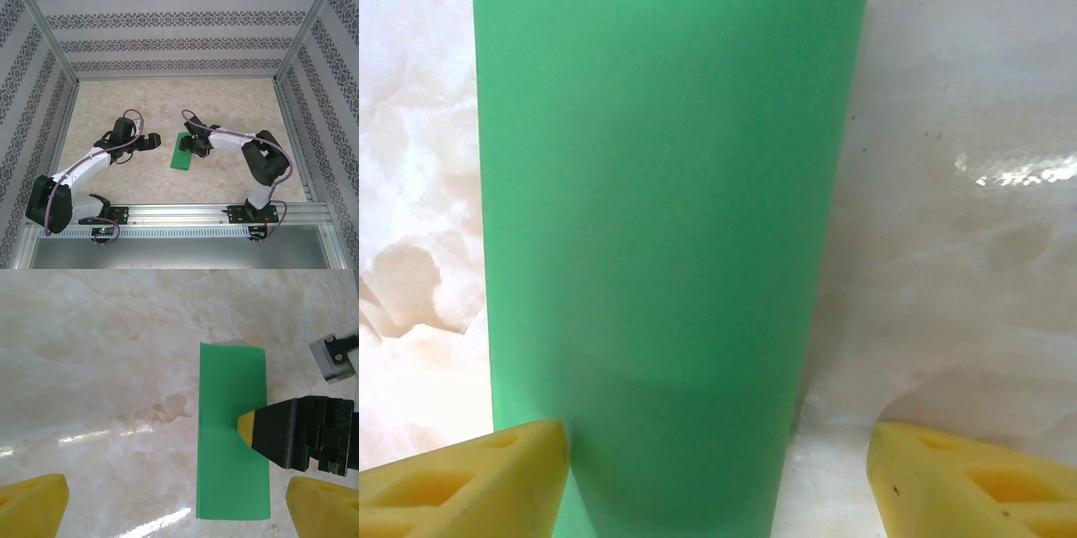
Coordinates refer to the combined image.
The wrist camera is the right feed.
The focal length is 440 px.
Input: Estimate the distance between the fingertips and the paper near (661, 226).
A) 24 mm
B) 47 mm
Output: B
